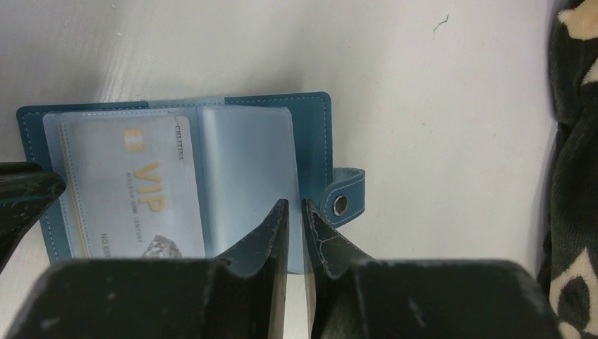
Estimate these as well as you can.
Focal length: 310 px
Input: If a cloth is pulled across the picture starting from the left edge, which gets covered first: the pale credit card at (130, 153) or the wallet?
Output: The pale credit card
Input: In a 180-degree rotated copy of this photo, is the gripper to the right of the pale credit card at (130, 153)?
Output: No
